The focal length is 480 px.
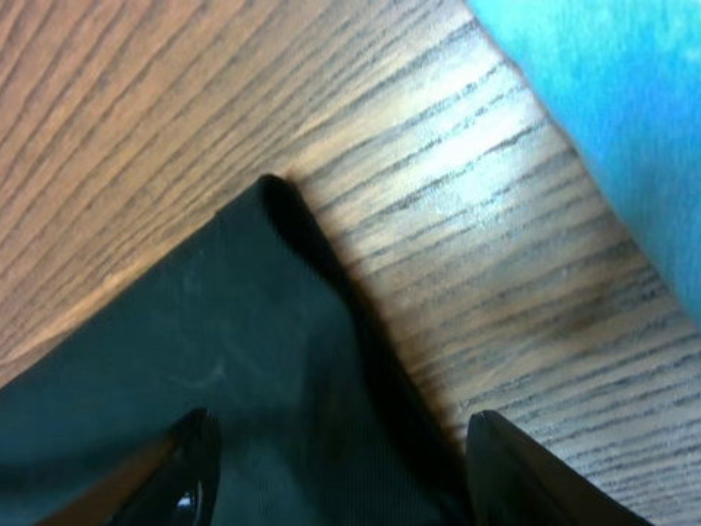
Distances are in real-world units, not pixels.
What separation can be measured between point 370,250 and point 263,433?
0.232ft

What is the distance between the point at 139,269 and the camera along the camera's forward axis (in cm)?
16.2

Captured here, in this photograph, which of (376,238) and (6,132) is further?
(6,132)

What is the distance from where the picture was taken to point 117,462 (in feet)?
0.608

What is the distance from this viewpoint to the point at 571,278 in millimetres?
110

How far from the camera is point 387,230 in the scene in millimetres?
125

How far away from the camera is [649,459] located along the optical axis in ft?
0.367

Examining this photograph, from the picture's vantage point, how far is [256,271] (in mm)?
137

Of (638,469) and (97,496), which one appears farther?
(638,469)

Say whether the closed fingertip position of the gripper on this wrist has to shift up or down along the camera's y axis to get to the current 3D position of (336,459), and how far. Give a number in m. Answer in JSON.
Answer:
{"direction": "down", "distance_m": 0.025}

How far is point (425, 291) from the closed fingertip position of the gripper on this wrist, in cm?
4.5

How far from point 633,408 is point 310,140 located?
0.103 m

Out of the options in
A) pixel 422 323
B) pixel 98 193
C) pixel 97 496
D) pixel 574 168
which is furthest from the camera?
pixel 98 193

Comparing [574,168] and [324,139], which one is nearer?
[574,168]

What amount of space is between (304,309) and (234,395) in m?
0.043

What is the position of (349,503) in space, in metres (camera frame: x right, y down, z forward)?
(0.000, 0.073, 0.144)

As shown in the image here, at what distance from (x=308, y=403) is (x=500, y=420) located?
7.1cm

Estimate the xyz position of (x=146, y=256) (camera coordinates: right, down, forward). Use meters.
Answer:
(-0.069, -0.002, 0.159)

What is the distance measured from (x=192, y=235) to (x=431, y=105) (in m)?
0.083

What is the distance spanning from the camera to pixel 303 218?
13.3cm

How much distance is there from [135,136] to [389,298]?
9.7cm

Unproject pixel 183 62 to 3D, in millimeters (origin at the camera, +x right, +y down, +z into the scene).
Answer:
(-49, -59, 138)

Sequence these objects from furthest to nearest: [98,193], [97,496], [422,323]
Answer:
[98,193]
[422,323]
[97,496]

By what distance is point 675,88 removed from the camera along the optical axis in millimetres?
79

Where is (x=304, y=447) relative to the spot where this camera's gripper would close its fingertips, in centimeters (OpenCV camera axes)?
(-1.2, 2.3, 5.1)

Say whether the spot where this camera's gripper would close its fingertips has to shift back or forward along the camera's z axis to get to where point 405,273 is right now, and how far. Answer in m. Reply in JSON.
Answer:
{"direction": "forward", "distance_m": 0.030}

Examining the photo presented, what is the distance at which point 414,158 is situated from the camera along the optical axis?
118 mm
